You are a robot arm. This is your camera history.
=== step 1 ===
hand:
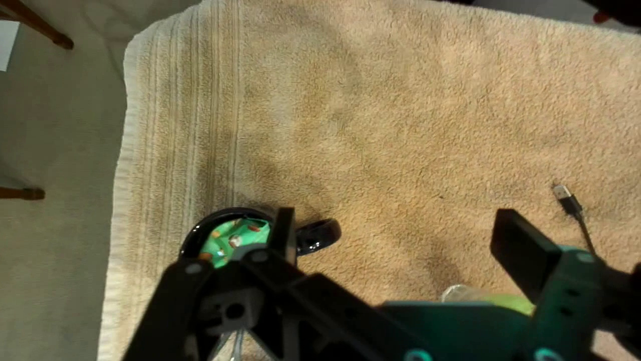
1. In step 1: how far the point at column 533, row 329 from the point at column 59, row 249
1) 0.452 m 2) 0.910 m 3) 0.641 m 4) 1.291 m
4
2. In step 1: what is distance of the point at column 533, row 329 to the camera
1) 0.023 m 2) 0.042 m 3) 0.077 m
3
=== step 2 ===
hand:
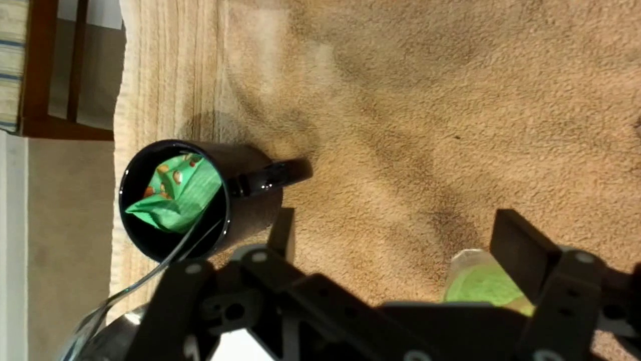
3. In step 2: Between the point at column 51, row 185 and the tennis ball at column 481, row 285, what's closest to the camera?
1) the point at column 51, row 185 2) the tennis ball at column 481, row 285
2
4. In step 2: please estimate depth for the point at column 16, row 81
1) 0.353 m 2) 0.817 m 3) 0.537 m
2
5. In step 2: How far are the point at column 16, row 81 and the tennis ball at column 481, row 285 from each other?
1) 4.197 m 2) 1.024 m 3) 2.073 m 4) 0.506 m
2
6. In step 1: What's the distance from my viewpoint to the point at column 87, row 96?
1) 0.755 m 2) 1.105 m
2
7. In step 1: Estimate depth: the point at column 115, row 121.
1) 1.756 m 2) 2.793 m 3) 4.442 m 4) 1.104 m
4
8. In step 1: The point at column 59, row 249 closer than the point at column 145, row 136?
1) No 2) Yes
1
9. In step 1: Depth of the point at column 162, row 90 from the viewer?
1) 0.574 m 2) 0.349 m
2
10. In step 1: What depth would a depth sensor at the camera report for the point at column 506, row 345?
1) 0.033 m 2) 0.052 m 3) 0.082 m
3
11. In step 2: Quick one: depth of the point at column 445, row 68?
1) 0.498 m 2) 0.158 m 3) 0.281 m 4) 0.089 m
3
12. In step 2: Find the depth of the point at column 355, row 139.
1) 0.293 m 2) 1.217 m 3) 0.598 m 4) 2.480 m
1
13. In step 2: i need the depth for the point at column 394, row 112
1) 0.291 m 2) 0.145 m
1
